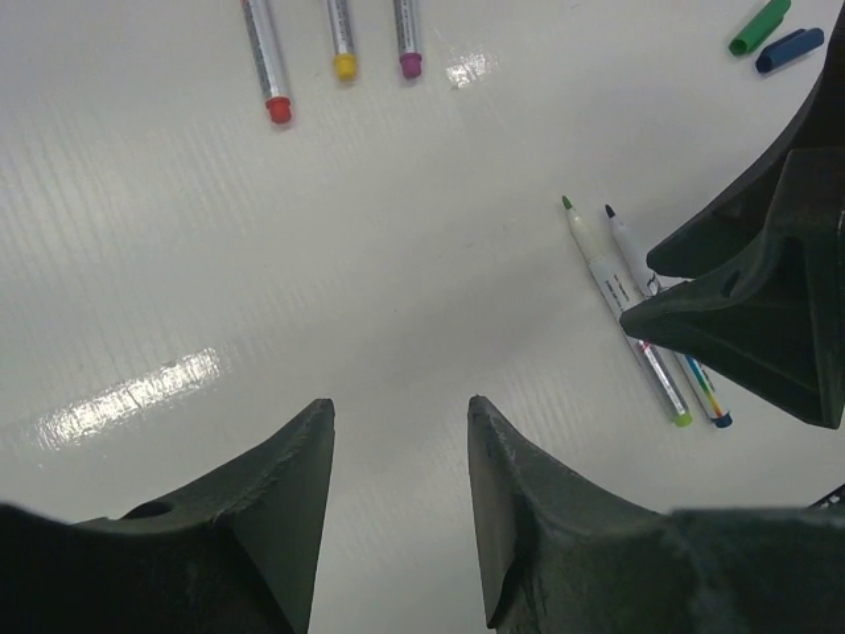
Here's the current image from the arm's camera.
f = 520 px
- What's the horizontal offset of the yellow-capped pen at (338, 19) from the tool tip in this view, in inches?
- Should be 1.2 in left.
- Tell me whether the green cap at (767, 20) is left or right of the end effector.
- From what I can see, right.
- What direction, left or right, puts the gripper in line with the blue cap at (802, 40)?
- The answer is right.
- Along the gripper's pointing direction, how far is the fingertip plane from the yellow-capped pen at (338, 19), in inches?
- Approx. 6.6 in.
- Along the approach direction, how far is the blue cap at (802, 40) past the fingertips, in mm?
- 231 mm forward.
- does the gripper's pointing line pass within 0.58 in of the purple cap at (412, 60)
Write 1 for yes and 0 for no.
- 0
